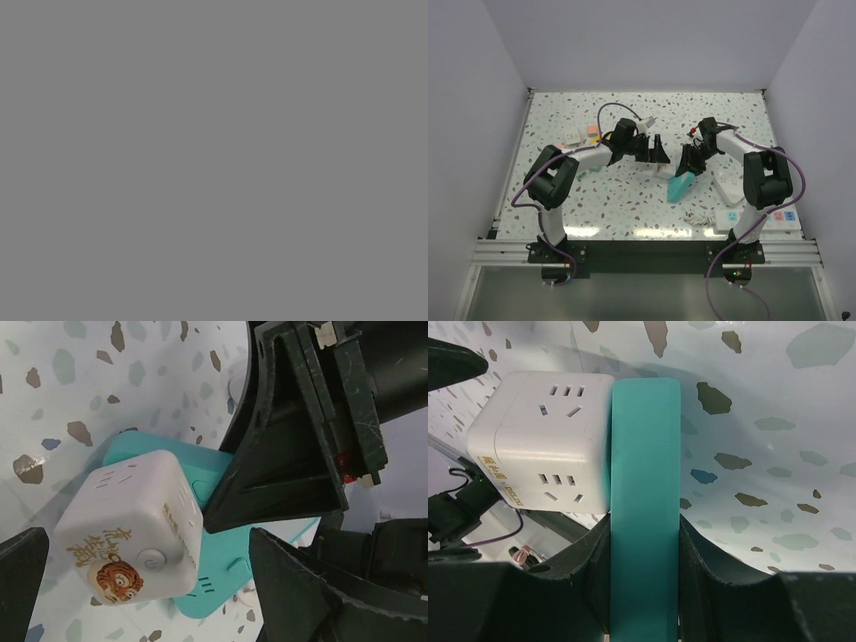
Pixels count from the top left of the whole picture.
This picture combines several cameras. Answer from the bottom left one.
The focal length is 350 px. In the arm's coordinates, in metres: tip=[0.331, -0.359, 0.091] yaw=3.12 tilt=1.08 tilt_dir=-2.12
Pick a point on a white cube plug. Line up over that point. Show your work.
White cube plug: pixel (128, 532)
Going straight down, the gripper lands at: (146, 533)
Offset right in the image ≈ -0.006 m
Offset up in the image ≈ 0.000 m
Image right, in the arm's axes = (cos(yaw), sin(yaw)) = (cos(3.12), sin(3.12)) = (-1.000, 0.022)
Image up, in the arm's axes = (-sin(yaw), cos(yaw)) = (-0.022, -1.000)
Move = offset right × image right + offset up × image up = -0.006 × (-1.000, 0.022) + 0.000 × (-0.022, -1.000) = (0.006, 0.000) m
Target = tip + move = (0.331, -0.359) + (0.006, 0.000) = (0.337, -0.359) m
Distance to move = √(0.006² + 0.000²) = 0.006 m
Lined up to begin with (within 0.02 m)? 0.006 < 0.02, so yes
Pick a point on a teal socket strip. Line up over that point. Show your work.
Teal socket strip: pixel (218, 583)
Going straight down, the gripper lands at: (146, 533)
Offset right in the image ≈ 0.097 m
Offset up in the image ≈ -0.047 m
Image right, in the arm's axes = (cos(yaw), sin(yaw)) = (cos(3.12), sin(3.12)) = (-1.000, 0.022)
Image up, in the arm's axes = (-sin(yaw), cos(yaw)) = (-0.022, -1.000)
Move = offset right × image right + offset up × image up = 0.097 × (-1.000, 0.022) + (-0.047) × (-0.022, -1.000) = (-0.096, 0.049) m
Target = tip + move = (0.331, -0.359) + (-0.096, 0.049) = (0.235, -0.310) m
Distance to move = √((-0.096)² + 0.049²) = 0.108 m
Lined up to begin with (within 0.02 m)? 0.108 ≥ 0.02, so no
